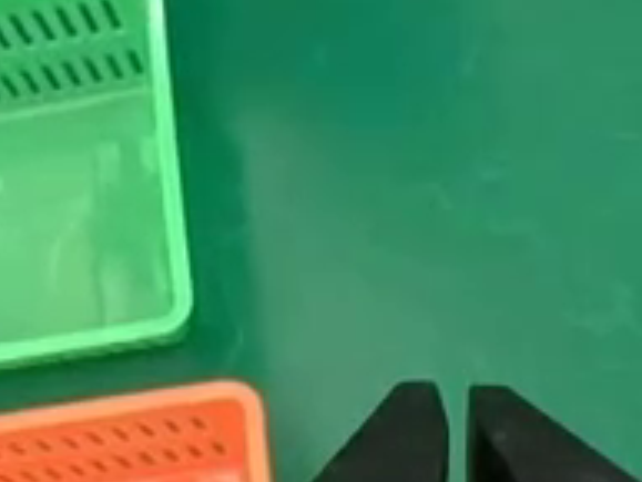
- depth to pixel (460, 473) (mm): 300
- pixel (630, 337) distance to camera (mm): 316
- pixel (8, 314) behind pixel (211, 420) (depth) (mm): 59
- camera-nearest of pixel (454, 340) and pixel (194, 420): pixel (194, 420)
